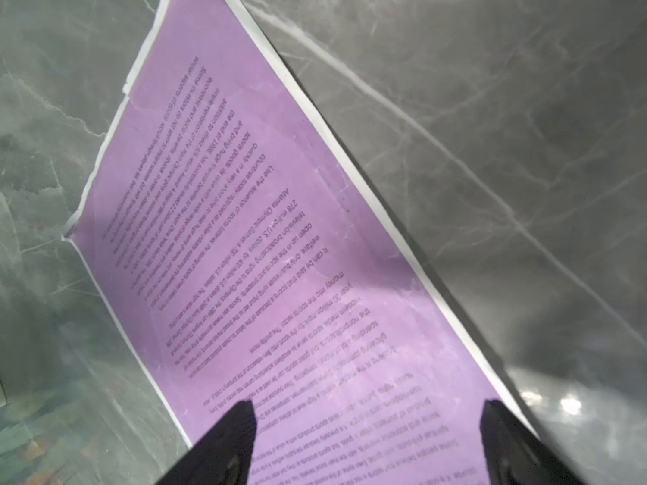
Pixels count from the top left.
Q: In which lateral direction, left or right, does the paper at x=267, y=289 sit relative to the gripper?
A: Going by the photo, left.
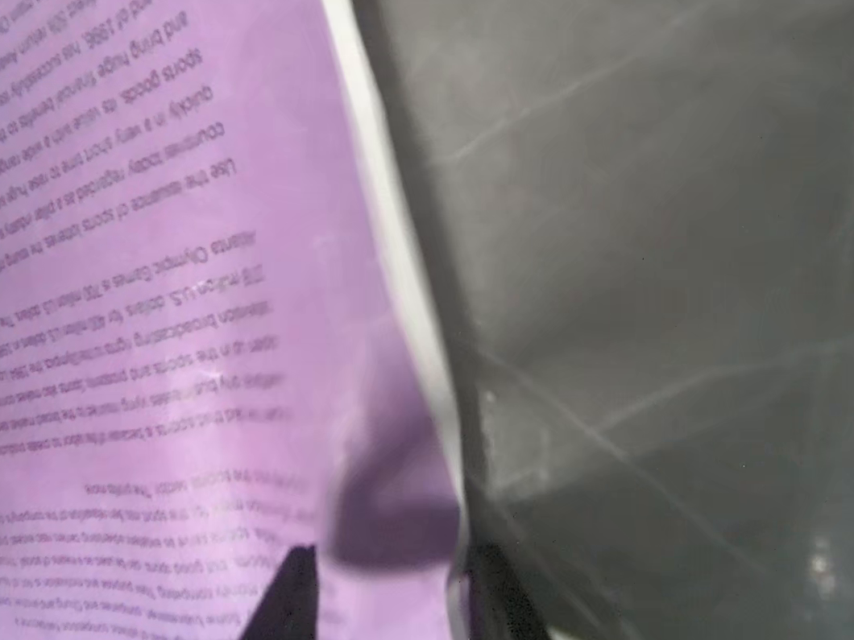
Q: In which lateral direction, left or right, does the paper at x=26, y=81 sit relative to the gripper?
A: Going by the photo, left.
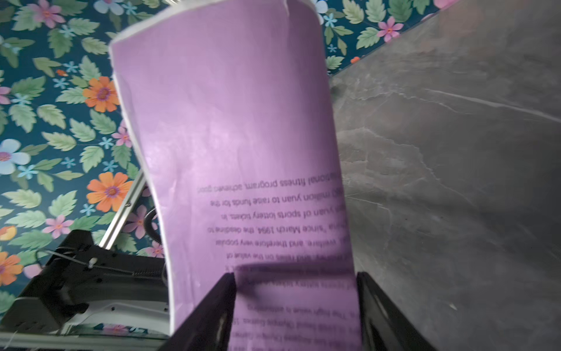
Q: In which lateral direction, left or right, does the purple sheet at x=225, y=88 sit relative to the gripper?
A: Going by the photo, left.
